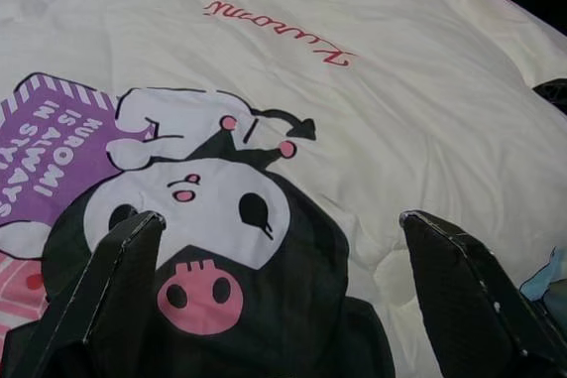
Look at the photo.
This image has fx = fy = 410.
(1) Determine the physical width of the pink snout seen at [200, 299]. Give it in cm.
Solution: 3.5 cm.
